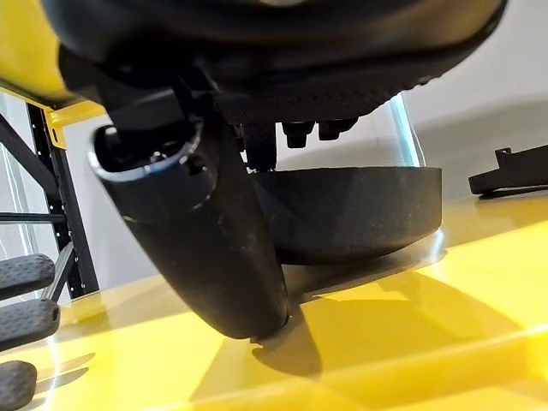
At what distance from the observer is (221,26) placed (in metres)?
0.044

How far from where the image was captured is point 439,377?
0.201 ft

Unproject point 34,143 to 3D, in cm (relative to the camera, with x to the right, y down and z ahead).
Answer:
(-59.9, -17.6, 64.5)

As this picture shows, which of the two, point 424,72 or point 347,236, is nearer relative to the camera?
point 424,72

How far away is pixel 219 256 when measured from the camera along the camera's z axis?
64 millimetres

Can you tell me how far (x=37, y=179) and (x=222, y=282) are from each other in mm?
791

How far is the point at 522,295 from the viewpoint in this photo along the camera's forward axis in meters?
0.076

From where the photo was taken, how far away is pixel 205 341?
10.8cm

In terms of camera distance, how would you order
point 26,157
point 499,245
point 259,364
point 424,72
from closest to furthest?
point 424,72 < point 259,364 < point 499,245 < point 26,157

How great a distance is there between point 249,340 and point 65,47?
9.6cm

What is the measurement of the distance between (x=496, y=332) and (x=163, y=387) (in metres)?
0.099

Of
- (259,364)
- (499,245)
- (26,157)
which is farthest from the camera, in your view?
(26,157)

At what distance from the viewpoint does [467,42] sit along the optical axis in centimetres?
4.8

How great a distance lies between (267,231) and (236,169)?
2.2 centimetres

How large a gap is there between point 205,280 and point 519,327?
8.0 centimetres

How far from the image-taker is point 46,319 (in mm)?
124

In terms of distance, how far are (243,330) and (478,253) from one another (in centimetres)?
11.4

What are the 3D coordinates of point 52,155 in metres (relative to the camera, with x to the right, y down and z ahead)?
(-0.568, -0.150, 0.664)

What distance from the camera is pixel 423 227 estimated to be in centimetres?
12.5

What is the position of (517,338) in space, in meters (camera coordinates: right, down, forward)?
(0.059, 0.030, 0.062)

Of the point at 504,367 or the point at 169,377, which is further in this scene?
the point at 169,377

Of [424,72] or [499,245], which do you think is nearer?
[424,72]

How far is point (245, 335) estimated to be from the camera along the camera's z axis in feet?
0.277
